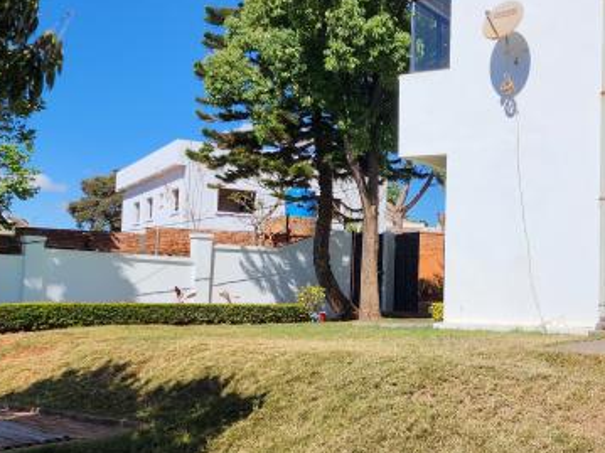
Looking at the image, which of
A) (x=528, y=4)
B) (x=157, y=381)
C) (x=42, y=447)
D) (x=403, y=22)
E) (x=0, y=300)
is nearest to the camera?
(x=42, y=447)

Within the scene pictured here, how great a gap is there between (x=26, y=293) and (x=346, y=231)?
27.7ft

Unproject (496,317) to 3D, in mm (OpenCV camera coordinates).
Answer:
(3080, 1453, 12772)

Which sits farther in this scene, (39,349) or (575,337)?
(39,349)

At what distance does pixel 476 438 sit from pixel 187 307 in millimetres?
12090

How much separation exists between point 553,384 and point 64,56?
434 cm

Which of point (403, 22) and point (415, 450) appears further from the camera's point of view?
point (403, 22)

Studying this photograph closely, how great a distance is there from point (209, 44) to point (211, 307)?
9655mm

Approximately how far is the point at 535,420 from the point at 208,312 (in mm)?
12185

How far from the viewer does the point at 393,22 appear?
16.5 m

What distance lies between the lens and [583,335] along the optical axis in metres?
10.5

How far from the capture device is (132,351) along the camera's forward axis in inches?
437

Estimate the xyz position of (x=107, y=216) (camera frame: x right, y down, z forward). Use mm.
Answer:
(-12554, -648, 56631)

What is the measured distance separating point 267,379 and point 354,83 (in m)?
11.0

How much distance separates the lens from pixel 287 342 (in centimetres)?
1025

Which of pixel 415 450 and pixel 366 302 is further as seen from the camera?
pixel 366 302

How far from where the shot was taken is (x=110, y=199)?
55.8 meters

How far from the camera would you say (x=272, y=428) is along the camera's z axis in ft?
22.8

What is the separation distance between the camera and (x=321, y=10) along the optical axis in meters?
17.2

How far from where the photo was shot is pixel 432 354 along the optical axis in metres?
7.71

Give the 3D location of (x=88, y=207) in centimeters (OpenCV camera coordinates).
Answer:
(-1407, -123, 5815)

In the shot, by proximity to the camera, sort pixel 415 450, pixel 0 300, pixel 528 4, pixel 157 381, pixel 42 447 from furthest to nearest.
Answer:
pixel 0 300 > pixel 528 4 > pixel 157 381 > pixel 42 447 > pixel 415 450

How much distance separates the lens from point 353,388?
23.2 feet
